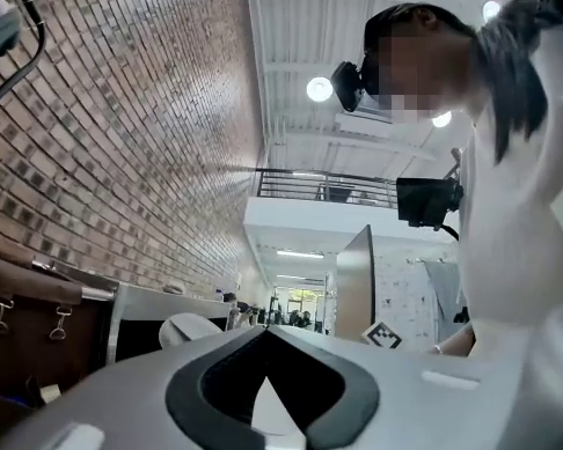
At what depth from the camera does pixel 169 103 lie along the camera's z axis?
89.1 cm

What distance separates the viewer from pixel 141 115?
0.697 m

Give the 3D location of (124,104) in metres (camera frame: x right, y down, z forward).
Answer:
(-0.743, -0.620, 0.571)

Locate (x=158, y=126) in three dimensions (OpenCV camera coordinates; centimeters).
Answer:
(-72.4, -61.7, 83.8)

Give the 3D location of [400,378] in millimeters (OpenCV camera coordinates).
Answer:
(46, 55, 45)

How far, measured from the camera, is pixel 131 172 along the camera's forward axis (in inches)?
27.84

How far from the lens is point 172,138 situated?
3.244 ft

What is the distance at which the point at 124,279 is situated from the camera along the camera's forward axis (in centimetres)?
68.4

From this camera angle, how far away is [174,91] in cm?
90.0

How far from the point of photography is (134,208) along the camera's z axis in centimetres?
75.6

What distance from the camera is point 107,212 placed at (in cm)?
58.0

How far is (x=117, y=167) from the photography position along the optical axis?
61.4 centimetres
